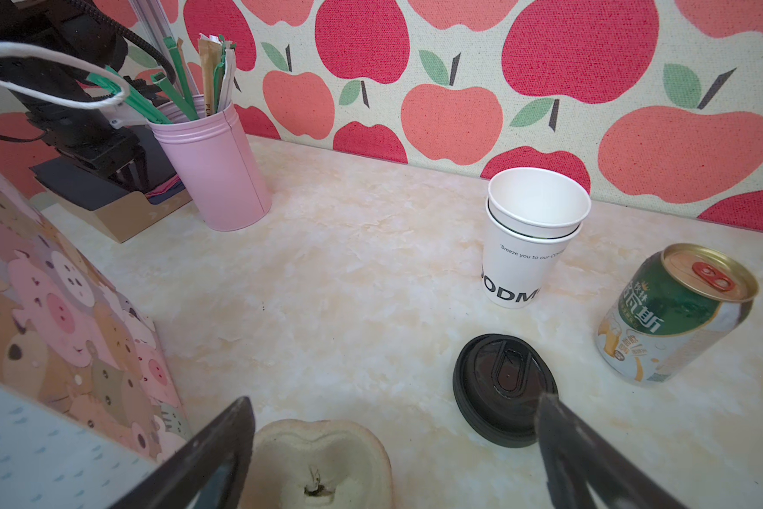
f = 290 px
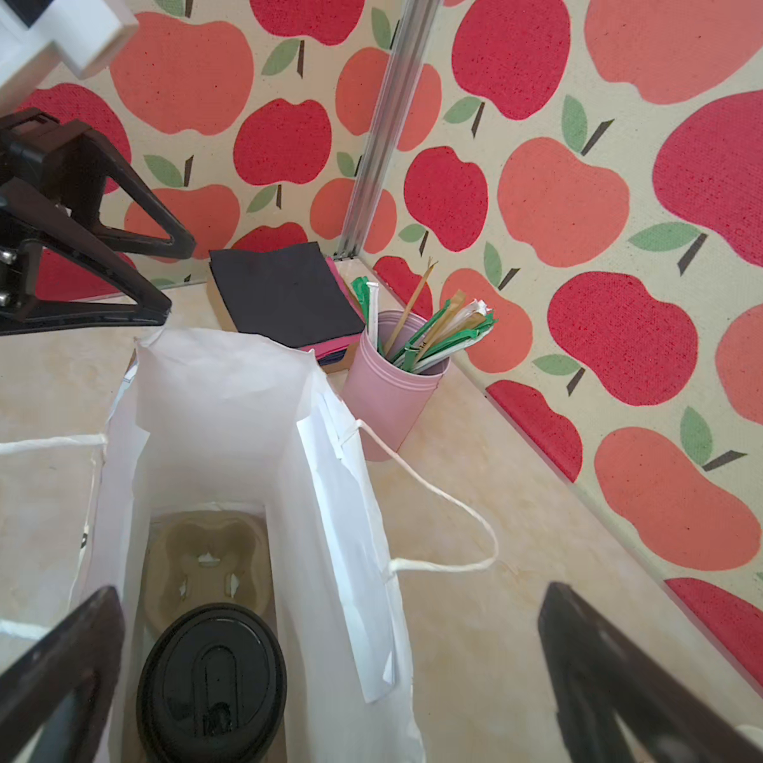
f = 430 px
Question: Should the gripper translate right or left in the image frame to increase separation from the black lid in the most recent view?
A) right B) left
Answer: A)

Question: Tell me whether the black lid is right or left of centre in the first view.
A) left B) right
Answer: B)

